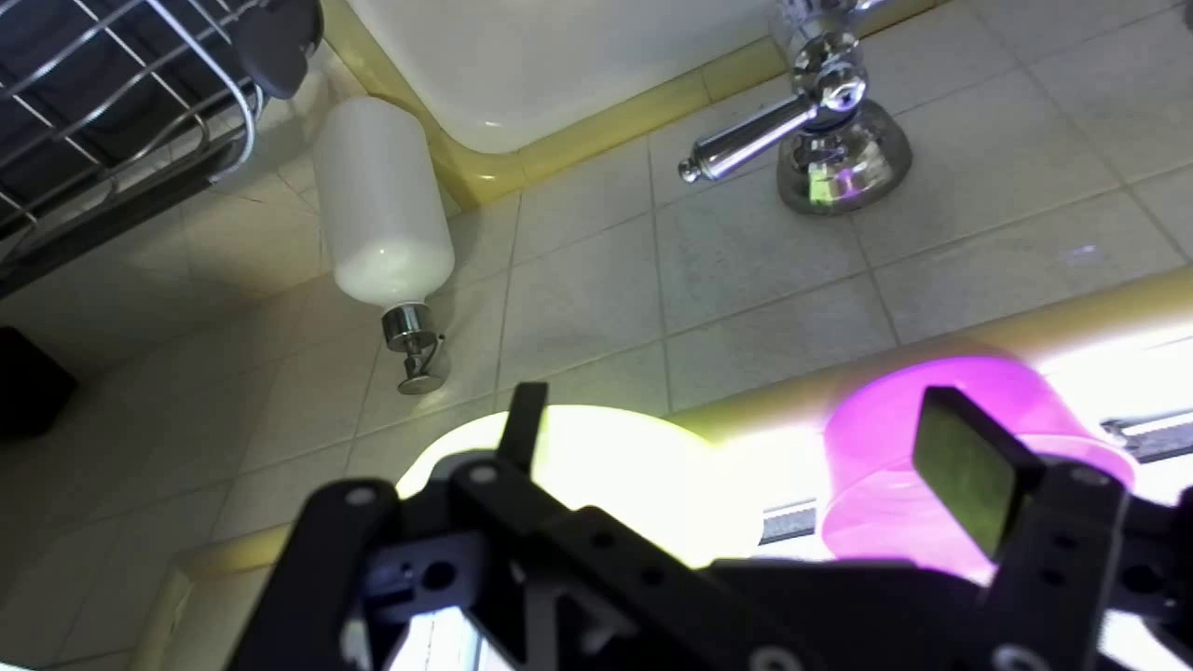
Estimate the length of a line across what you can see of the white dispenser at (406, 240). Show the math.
Real span: about 7.3 cm
Edge pixels: (333, 257), (447, 232)
Span in pixels = sqrt((447 - 333)^2 + (257 - 232)^2) = 117 px
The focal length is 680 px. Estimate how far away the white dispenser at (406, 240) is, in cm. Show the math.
Depth = focal length * real span / span in pixels = 680 * 7.3 / 117 = 42.4 cm
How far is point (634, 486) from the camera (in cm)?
33.3
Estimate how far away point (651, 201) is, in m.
0.447
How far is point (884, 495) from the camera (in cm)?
26.2
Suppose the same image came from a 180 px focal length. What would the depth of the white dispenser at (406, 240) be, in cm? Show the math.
Depth = focal length * real span / span in pixels = 180 * 7.3 / 117 = 11.2 cm
